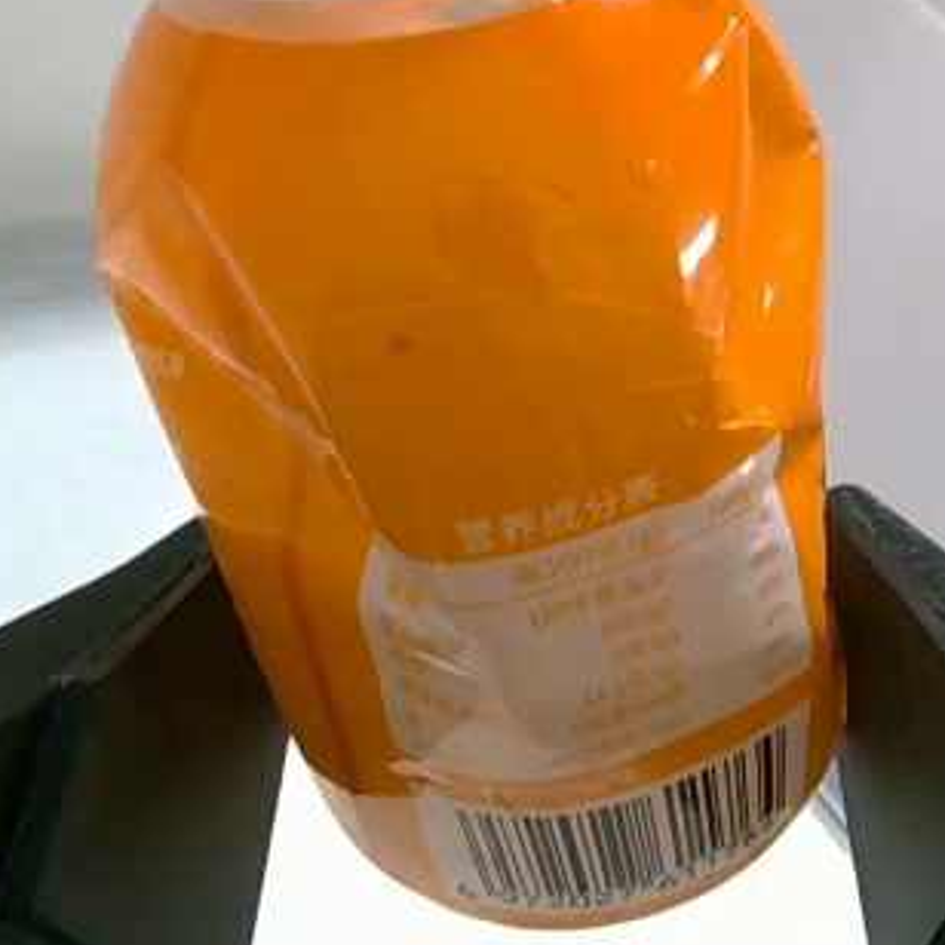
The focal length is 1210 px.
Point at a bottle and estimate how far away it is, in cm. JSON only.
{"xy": [464, 326], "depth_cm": 7.9}
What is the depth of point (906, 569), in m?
0.110
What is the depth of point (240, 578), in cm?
9.9
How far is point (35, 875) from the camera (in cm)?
7.7
